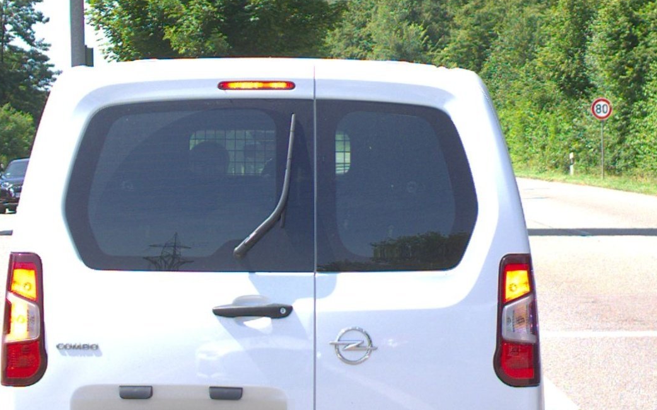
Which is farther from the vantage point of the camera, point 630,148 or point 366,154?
point 630,148

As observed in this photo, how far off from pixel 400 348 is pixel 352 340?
148 mm

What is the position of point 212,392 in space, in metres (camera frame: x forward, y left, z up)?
(6.60, 0.35, -0.57)

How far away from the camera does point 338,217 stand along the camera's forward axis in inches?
261

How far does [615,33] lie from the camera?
7227cm

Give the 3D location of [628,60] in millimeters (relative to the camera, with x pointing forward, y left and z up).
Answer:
(71225, -9930, 4760)

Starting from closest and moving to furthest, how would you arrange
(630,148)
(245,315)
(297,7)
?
(245,315)
(297,7)
(630,148)

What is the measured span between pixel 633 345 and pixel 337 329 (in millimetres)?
10590

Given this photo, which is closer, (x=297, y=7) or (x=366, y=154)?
(x=366, y=154)

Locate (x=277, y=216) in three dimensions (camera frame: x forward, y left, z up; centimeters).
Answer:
(826, 19, -4)

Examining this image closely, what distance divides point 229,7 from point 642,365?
33.6m

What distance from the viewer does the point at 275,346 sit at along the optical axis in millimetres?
6566

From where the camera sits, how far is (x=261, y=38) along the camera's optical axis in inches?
1916

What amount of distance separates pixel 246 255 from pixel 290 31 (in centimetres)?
4316

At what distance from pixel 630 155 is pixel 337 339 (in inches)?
2772

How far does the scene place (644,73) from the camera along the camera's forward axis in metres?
70.8

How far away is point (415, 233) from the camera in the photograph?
6.73 m

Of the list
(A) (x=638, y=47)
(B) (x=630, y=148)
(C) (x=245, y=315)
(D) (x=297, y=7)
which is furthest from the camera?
(B) (x=630, y=148)

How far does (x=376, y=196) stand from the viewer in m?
6.89

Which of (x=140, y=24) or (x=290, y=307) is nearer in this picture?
(x=290, y=307)

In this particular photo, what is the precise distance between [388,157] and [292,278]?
19.4 inches

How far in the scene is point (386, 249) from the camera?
22.0ft

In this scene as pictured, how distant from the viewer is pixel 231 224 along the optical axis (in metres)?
6.65
